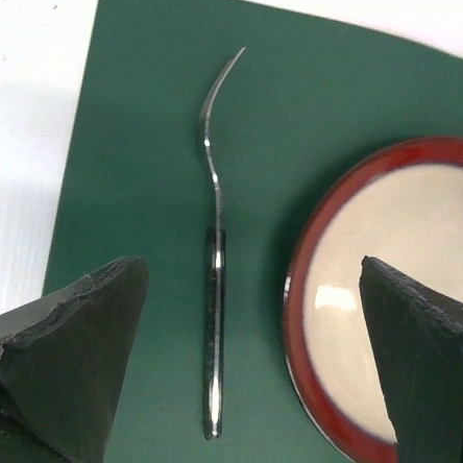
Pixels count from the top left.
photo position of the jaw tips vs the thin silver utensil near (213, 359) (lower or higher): higher
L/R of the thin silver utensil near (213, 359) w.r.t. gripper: left
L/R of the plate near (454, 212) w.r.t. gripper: right
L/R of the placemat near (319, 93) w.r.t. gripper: right
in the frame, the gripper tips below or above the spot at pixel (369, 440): above
